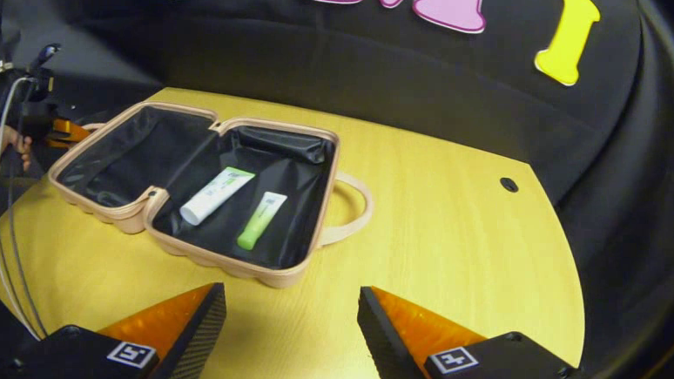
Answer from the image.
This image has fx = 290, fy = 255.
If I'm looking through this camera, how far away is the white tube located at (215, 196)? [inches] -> roughly 15.6 in
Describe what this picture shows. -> An open beige case with a black lining holds two tubes on a light wooden table, with black and orange gripper jaws in the foreground and dark material behind.
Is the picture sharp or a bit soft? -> It is a bit soft, with small details such as the printing on packaging not clearly readable.
